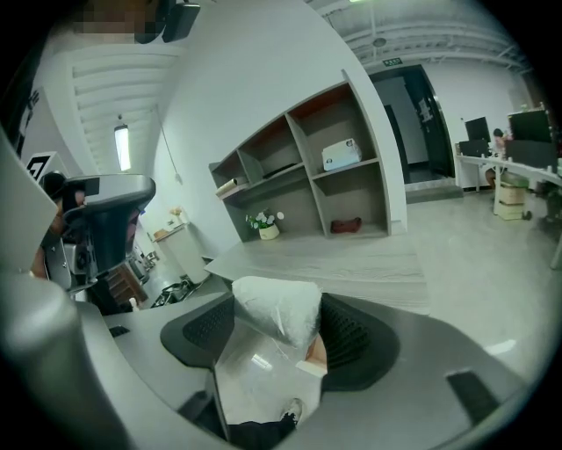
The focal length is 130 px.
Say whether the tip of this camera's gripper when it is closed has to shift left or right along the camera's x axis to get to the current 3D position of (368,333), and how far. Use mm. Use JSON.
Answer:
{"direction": "right", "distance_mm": 46}

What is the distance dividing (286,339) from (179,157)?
1751mm

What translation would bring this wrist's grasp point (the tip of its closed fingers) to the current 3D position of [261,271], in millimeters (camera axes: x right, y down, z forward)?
(-61, 120, 399)

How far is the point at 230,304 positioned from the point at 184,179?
5.476 ft

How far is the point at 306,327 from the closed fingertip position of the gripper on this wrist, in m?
0.044

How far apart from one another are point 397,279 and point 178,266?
1968 mm

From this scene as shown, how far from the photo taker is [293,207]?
28.40 inches

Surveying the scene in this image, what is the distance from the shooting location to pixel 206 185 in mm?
1066

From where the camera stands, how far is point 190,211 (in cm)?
151.0

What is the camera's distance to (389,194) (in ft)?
1.423

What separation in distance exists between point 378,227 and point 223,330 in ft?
1.985

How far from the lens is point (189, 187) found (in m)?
1.272

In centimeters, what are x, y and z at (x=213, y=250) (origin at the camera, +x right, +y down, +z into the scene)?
(-82.9, 29.1, 158.3)

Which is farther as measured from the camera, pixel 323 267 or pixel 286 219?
pixel 286 219

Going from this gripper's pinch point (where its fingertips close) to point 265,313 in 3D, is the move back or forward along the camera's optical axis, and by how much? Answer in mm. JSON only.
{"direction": "back", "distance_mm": 30}

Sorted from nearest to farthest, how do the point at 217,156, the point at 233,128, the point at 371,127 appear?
the point at 371,127, the point at 233,128, the point at 217,156

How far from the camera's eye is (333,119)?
0.427 metres

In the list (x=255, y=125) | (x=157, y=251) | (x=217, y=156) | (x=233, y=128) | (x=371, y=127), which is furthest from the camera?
(x=157, y=251)

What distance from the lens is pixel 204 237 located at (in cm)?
159.6

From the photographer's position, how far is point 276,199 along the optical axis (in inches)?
29.96

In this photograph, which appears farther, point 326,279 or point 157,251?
point 157,251

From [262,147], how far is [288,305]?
752 millimetres

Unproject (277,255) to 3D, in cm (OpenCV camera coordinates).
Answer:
(-0.3, 12.5, 58.2)

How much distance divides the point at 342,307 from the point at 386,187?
46.8 centimetres

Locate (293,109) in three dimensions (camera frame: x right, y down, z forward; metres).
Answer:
(0.056, -0.433, 0.389)

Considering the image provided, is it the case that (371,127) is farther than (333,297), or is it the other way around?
(371,127)

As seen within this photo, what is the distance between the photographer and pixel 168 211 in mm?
2142
